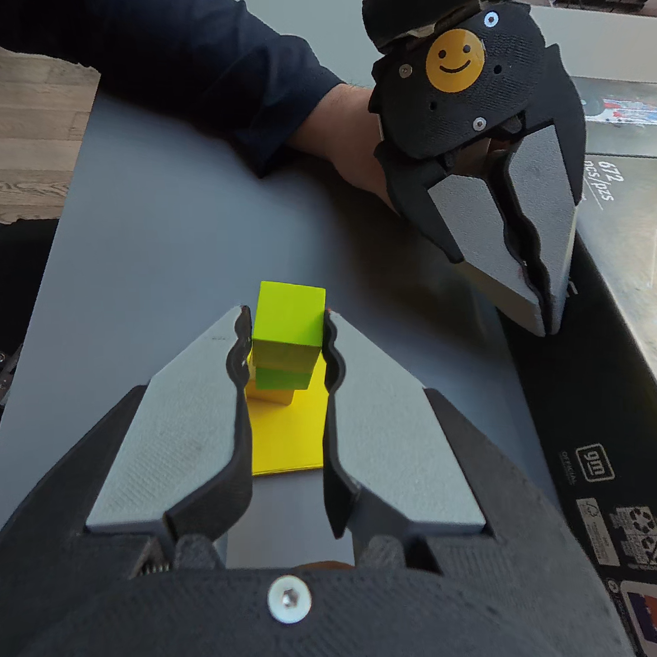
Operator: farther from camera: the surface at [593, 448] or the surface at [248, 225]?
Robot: The surface at [248, 225].
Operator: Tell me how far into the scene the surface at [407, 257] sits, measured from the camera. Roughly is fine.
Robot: 0.27 meters.
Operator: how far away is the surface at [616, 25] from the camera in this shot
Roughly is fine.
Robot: 0.51 meters.
